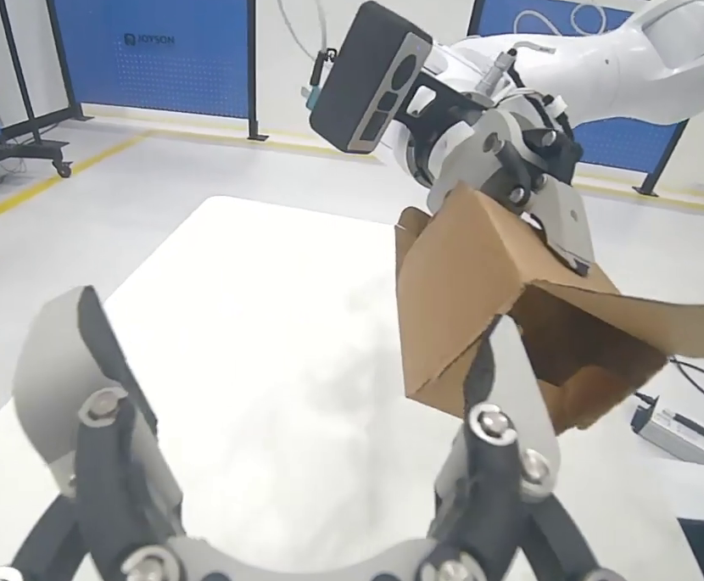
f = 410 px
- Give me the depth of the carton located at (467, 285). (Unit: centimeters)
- 19 centimeters from the camera.
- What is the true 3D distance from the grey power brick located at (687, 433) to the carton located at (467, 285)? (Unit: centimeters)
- My estimate is 139 centimeters.
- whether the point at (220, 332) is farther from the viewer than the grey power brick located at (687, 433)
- No.
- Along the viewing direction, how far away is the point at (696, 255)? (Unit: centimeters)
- I'd say 235 centimeters.
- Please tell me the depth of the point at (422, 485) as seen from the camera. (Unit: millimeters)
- Depth: 336 millimeters.
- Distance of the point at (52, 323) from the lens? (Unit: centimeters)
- Estimated at 8 centimeters.
